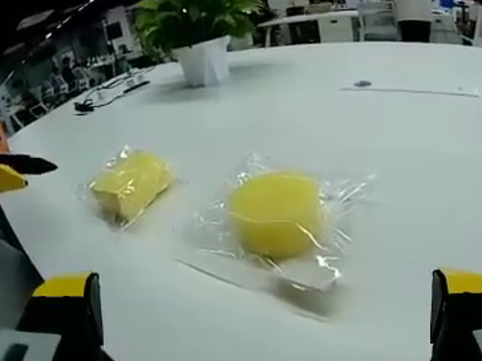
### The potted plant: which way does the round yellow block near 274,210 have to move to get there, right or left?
Left.

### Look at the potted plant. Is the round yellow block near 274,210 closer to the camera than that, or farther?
Closer.

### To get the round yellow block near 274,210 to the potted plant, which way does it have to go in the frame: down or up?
Up.

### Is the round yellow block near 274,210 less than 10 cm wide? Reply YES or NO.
YES.

